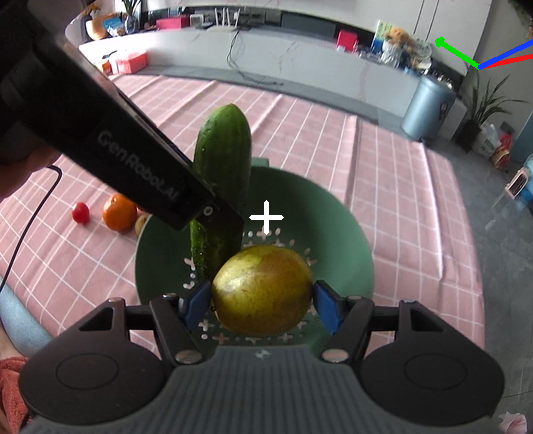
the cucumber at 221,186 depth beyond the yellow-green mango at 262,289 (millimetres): 31
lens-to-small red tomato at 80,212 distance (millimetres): 275
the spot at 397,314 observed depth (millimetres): 80
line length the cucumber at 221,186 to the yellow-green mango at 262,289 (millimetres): 67
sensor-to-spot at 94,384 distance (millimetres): 39
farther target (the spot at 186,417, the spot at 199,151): spot at 199,151
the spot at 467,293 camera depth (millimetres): 265
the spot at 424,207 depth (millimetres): 353
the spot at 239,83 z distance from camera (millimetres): 1432
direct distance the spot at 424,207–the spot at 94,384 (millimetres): 445
